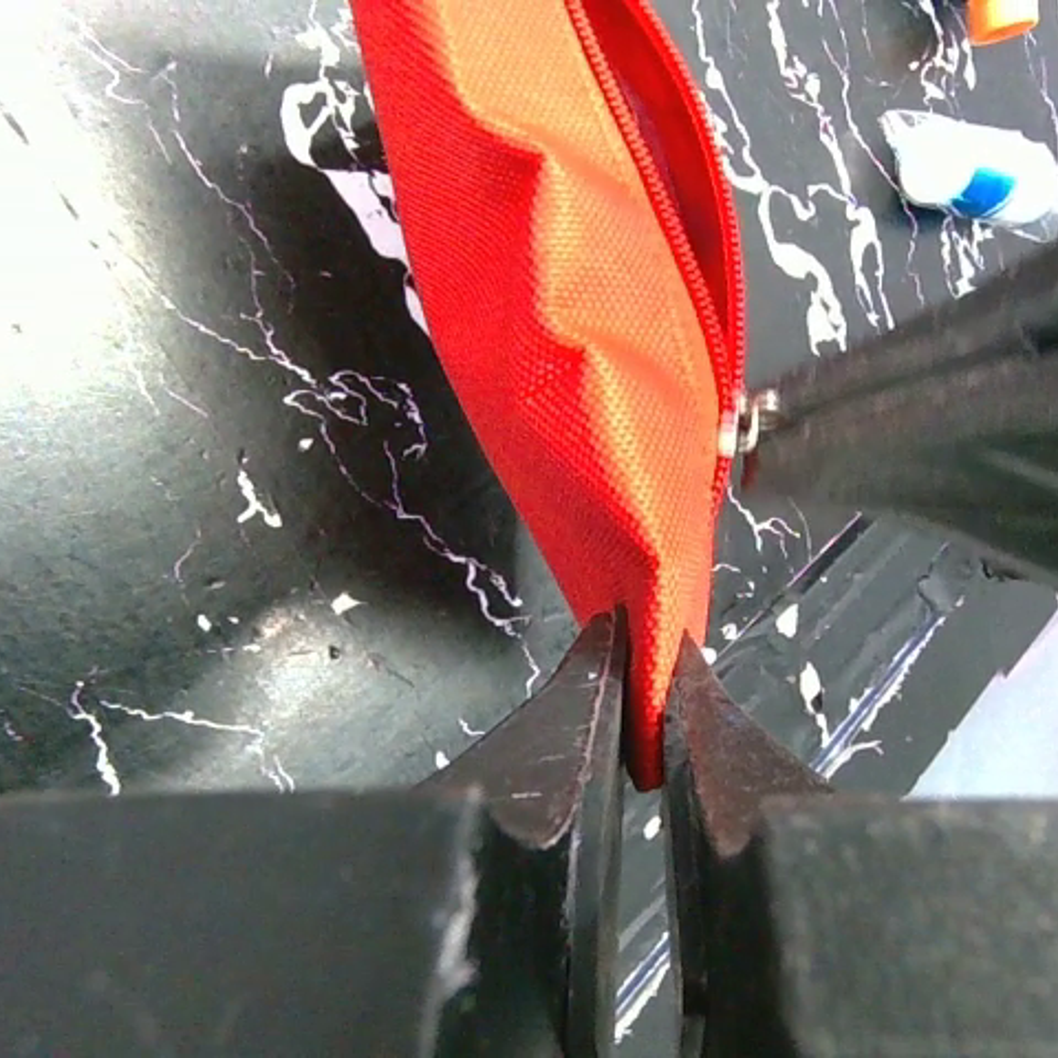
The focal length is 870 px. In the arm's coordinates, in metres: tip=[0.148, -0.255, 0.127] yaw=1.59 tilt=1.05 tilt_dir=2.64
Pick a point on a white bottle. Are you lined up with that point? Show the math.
White bottle: pixel (986, 175)
Spot straight below the gripper: (382, 597)
Offset right in the image ≈ 0.246 m
Offset up in the image ≈ 0.165 m
Image right, in the arm's axes = (cos(yaw), sin(yaw)) = (cos(1.59), sin(1.59)) = (-0.019, 1.000)
Image up, in the arm's axes = (-sin(yaw), cos(yaw)) = (-1.000, -0.019)
Move = offset right × image right + offset up × image up = 0.246 × (-0.019, 1.000) + 0.165 × (-1.000, -0.019) = (-0.170, 0.243) m
Goal = tip + move = (0.148, -0.255) + (-0.170, 0.243) = (-0.022, -0.012) m
Distance to move = √((-0.170)² + 0.243²) = 0.297 m
Lined up (within 0.02 m)? 0.297 ≥ 0.02, so no
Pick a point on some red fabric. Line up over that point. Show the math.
Red fabric: pixel (565, 203)
Spot straight below the gripper: (382, 597)
Offset right in the image ≈ -0.029 m (as if seen from straight overhead; perspective puts the point's pixel right of the landing spot)
Offset up in the image ≈ 0.064 m
Image right, in the arm's axes = (cos(yaw), sin(yaw)) = (cos(1.59), sin(1.59)) = (-0.019, 1.000)
Image up, in the arm's axes = (-sin(yaw), cos(yaw)) = (-1.000, -0.019)
Move = offset right × image right + offset up × image up = -0.029 × (-0.019, 1.000) + 0.064 × (-1.000, -0.019) = (-0.063, -0.030) m
Goal = tip + move = (0.148, -0.255) + (-0.063, -0.030) = (0.085, -0.285) m
Distance to move = √((-0.063)² + (-0.030)²) = 0.070 m
Lined up before the move (within 0.02 m)? 0.070 ≥ 0.02, so no
